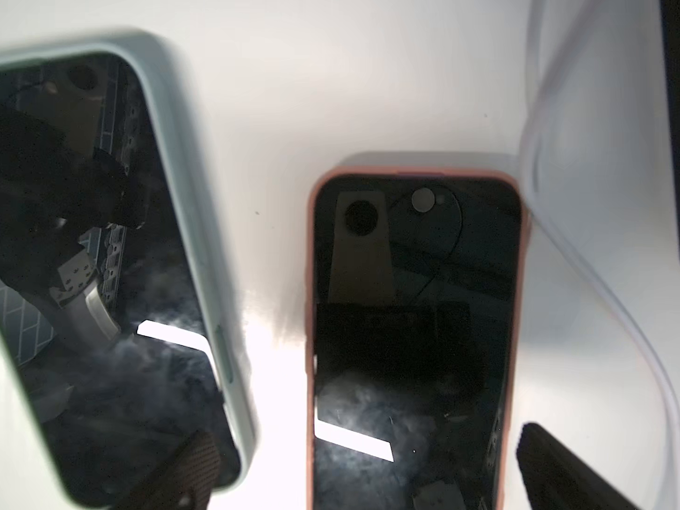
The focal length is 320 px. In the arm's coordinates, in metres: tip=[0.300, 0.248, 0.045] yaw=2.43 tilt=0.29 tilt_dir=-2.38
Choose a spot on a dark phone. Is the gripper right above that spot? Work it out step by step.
Dark phone: pixel (418, 243)
Spot straight below the gripper: (356, 391)
Gap right in the image ~ 0.022 m
Gap up in the image ~ 0.052 m
Image right, in the arm's axes = (cos(yaw), sin(yaw)) = (cos(2.43), sin(2.43)) = (-0.757, 0.653)
Image up, in the arm's axes = (-sin(yaw), cos(yaw)) = (-0.653, -0.757)
Move = gap right * image right + gap up * image up = 0.022 * (-0.757, 0.653) + 0.052 * (-0.653, -0.757) = (-0.051, -0.025) m
Goal = tip + move = (0.300, 0.248) + (-0.051, -0.025) = (0.249, 0.223) m
Length of the move = sqrt((-0.051)**2 + (-0.025)**2) = 0.057 m
Lined up (within 0.02 m)? 0.057 >= 0.02, so no
